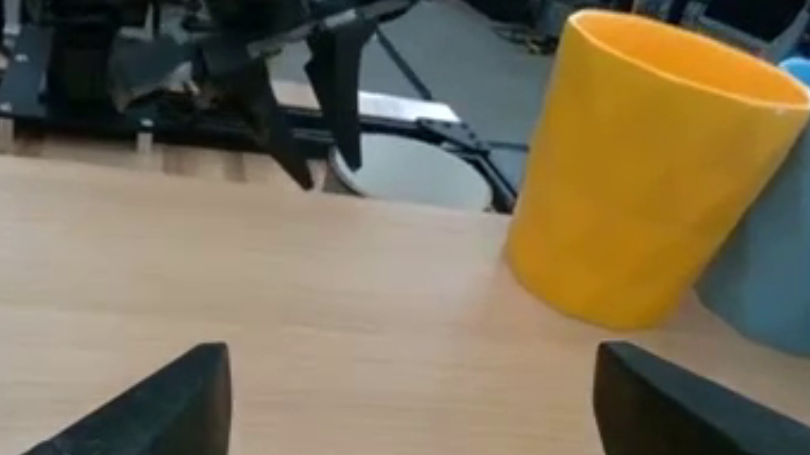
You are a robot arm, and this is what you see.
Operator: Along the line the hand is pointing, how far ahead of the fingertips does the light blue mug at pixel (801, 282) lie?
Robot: about 17.1 cm
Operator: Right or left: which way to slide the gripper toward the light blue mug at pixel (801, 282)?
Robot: right
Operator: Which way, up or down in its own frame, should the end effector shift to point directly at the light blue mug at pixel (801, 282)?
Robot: down
